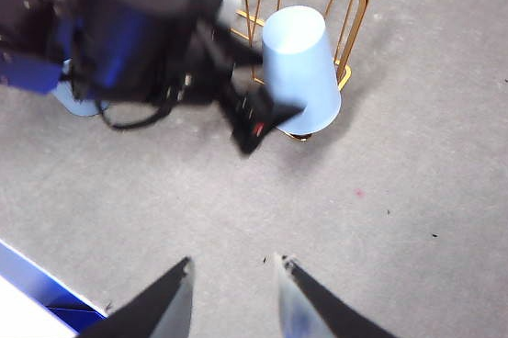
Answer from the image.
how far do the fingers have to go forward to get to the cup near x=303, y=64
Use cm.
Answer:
around 27.6 centimeters
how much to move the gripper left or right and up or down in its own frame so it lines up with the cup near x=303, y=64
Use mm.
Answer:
54 millimeters right and 40 millimeters up
